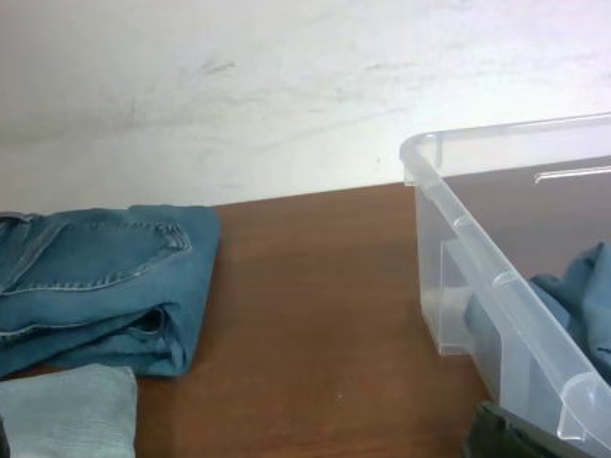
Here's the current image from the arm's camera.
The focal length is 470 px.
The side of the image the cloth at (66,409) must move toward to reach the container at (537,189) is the right.
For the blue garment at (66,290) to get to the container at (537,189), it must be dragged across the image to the right.
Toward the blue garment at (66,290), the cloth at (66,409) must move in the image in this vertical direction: up.
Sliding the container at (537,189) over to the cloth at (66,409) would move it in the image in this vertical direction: down.
